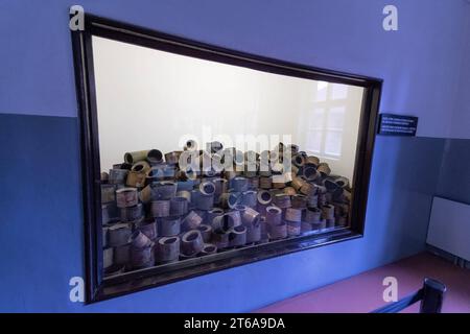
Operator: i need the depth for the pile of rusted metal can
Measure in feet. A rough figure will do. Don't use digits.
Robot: nine feet
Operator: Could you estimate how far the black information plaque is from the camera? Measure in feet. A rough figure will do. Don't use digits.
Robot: nine feet
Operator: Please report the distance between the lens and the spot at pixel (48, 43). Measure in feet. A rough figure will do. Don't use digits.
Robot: five feet
